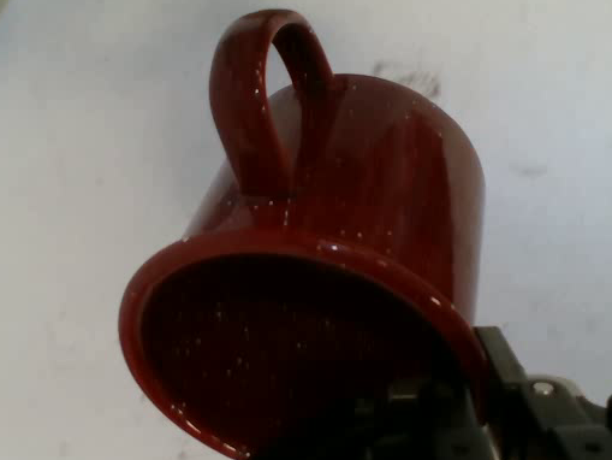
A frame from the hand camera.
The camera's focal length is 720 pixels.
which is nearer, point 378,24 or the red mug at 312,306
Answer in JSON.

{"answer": "red mug at 312,306"}

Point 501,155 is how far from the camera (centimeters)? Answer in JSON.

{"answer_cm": 34.7}

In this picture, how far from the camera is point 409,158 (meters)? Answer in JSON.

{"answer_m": 0.178}

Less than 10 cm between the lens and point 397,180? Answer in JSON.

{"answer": false}

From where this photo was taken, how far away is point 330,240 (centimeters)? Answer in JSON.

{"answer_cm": 14.1}

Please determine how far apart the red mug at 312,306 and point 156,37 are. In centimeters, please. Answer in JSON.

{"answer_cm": 22.2}

